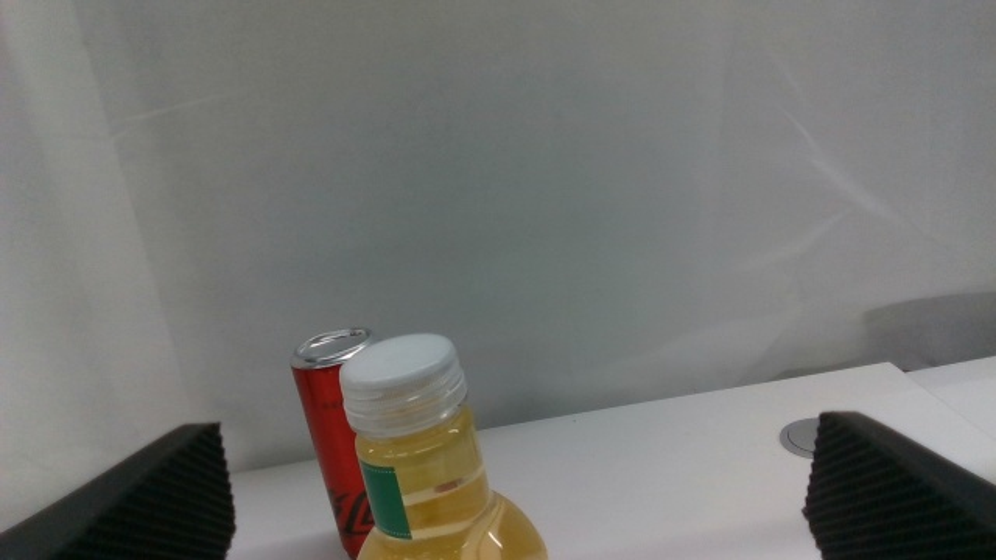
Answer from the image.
Input: Estimate the sideways and vertical offset of the bottle seen at [444, 520] from the gripper's line of sight. I need it in cm.
Output: Left by 2.2 centimeters; down by 7.3 centimeters.
Input: How much approach distance remains between the fingertips and the bottle seen at [444, 520], in cm?
Output: About 8.0 centimeters.
Input: So is the red can left of the fingers, or right of them?
Output: Left.
Input: how far do I still have to push forward to be even with the red can
I need it in cm.
Output: About 29.8 centimeters.
